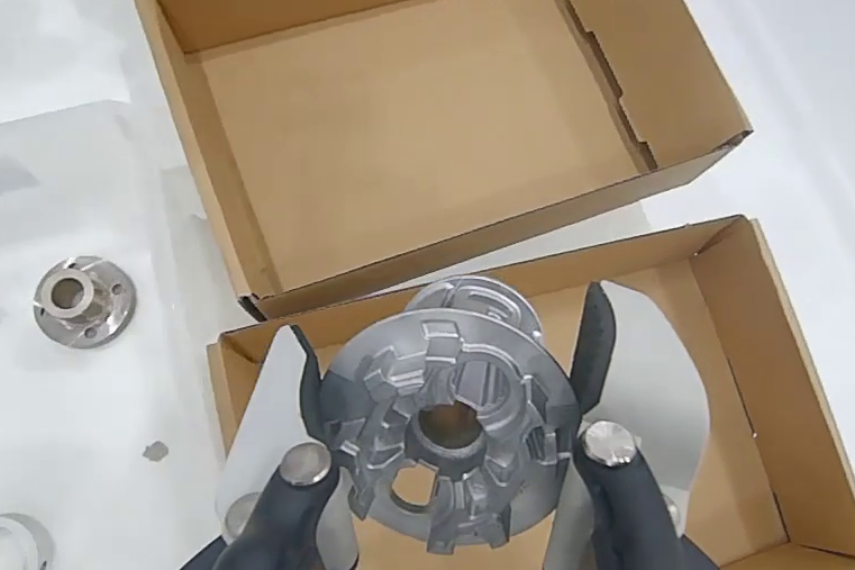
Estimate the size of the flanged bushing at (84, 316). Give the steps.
Physical size ≈ 5.5 cm
Opposite edges: (84, 256), (84, 349)
Size in pixels = 349 - 256 = 93 px
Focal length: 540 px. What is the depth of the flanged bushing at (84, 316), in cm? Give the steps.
Depth = focal length * physical size / size in pixels = 540 * 5.5 / 93 = 31.9 cm
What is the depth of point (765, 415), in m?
0.331
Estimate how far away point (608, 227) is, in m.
0.378
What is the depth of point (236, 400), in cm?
26.2
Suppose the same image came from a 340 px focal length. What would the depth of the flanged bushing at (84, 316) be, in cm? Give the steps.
Depth = focal length * physical size / size in pixels = 340 * 5.5 / 93 = 20.1 cm
